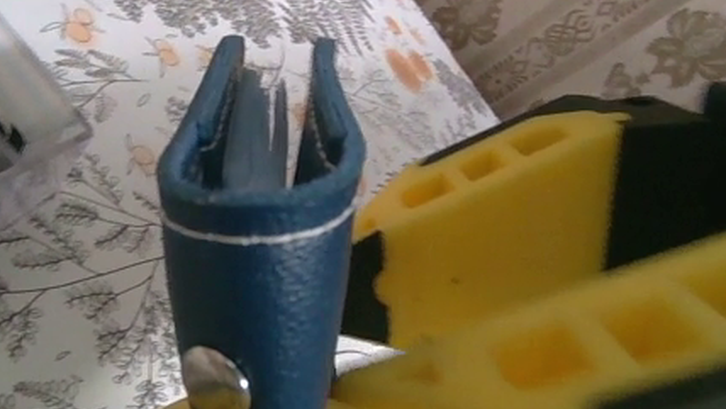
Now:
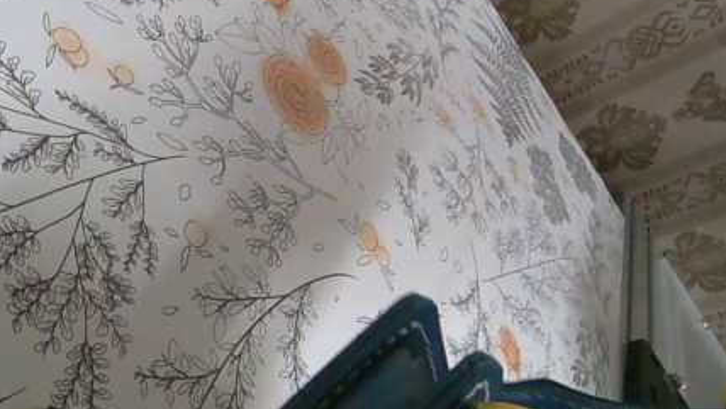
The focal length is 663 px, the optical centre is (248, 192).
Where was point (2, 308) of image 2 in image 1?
[91, 347]
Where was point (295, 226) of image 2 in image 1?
hidden
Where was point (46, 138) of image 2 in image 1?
[125, 226]
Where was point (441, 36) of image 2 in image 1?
hidden
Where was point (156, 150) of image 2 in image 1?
hidden
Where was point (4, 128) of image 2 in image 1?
[96, 217]
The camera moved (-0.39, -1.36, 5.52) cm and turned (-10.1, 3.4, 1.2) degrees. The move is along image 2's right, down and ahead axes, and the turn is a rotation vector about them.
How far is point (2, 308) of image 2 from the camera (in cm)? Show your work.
In image 1: (91, 347)
Lens distortion: small
Without the rotation = (91, 347) rotated by (10.1, -3.4, -1.2) degrees = (55, 232)
Disparity in y = 232 - 308 = -76 px
Pixels from centre = 232 - 192 = 40 px
Depth = (focal length · move down - pixels from centre · move ahead) / disparity = (663 · (-1.36) - 40 · 5.52) / (-76) = (-901.68 - 220.8) / (-76) = -1122.48 / (-76) = 14.8 cm
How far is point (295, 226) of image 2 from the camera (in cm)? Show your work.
In image 1: hidden, so can't triangulate
Depth ≈ 23.9 cm
